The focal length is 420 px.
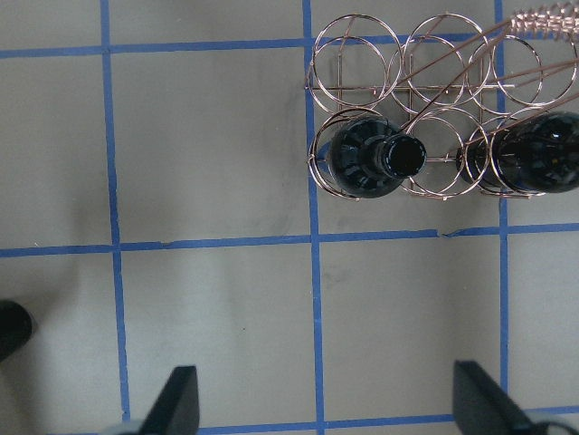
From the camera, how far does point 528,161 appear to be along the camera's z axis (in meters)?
0.365

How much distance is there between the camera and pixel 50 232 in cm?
51.0

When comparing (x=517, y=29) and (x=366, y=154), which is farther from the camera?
(x=366, y=154)

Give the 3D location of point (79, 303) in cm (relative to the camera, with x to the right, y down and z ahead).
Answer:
(-26.7, 10.9, 51.6)

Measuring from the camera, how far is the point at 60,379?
0.521 metres

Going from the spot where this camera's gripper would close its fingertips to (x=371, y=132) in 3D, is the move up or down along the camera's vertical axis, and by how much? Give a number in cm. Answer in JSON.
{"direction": "up", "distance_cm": 12.7}

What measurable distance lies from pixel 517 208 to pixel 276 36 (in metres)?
0.368

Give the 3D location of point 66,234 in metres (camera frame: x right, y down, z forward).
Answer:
(-0.279, 0.024, 0.511)

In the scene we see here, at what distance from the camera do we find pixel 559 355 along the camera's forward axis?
21.12 inches

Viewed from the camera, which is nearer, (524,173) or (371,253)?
(524,173)

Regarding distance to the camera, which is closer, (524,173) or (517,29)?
(517,29)

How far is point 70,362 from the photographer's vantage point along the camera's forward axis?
52.0cm

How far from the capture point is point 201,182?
512 mm

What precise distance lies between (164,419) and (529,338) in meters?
0.551

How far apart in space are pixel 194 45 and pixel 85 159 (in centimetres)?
19.0

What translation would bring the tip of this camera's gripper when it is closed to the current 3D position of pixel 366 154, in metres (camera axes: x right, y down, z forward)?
(0.044, -0.106, 0.159)

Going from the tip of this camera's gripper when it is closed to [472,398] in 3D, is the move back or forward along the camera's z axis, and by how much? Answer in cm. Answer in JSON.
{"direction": "back", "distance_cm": 3.0}

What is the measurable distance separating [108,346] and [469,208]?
1.581 feet

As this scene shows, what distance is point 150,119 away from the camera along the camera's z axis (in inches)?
19.91

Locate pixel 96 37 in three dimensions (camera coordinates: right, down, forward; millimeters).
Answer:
(-237, -212, 498)

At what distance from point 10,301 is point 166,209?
224 mm

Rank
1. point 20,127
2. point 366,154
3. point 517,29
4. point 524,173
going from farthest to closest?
point 20,127 → point 524,173 → point 366,154 → point 517,29

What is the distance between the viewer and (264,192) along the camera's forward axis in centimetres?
51.5

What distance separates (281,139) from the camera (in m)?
0.512

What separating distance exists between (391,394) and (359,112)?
1.174ft

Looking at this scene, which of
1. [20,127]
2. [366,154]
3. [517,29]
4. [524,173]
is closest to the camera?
[517,29]

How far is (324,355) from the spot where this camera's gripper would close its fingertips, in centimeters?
38.8
